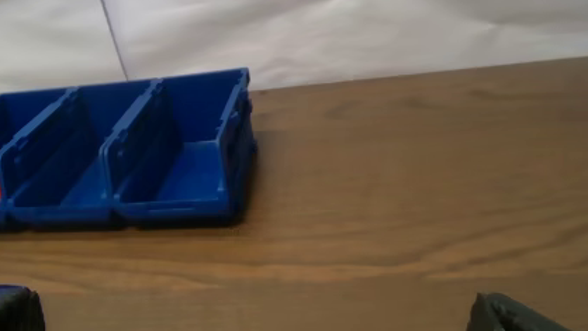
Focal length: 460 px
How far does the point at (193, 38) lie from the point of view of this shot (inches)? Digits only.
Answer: 22.5
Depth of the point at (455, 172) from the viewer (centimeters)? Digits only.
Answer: 41.6
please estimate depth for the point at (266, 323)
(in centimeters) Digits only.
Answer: 30.0
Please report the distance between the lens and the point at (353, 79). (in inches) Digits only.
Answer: 23.7
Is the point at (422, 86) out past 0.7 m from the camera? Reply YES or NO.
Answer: NO
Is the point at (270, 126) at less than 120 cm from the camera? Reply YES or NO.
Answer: YES
